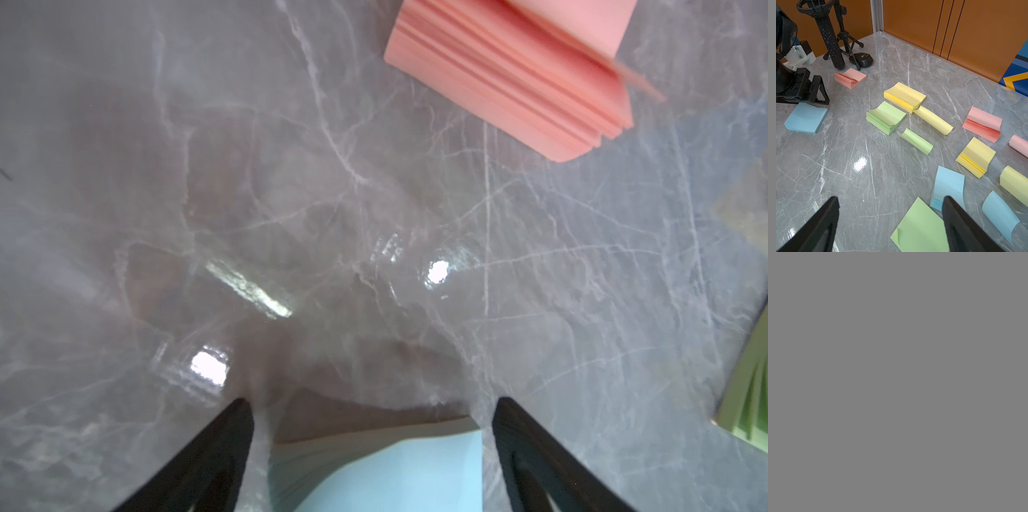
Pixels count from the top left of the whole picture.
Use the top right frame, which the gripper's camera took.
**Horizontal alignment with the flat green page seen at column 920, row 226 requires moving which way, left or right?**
Right

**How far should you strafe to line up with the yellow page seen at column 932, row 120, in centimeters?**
Right 10.4 cm

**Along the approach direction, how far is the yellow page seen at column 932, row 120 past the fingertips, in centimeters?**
26.8 cm

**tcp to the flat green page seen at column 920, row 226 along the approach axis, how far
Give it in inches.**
2.9 in

